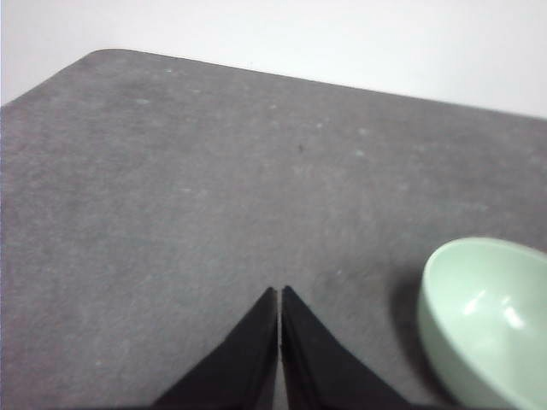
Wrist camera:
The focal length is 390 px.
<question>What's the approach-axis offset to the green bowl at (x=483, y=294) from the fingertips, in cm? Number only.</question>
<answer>14.2</answer>
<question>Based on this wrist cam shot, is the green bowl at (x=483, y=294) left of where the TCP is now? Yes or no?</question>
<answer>no</answer>
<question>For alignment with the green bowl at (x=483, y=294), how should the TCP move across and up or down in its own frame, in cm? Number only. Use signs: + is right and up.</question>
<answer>(14.9, -9.1)</answer>
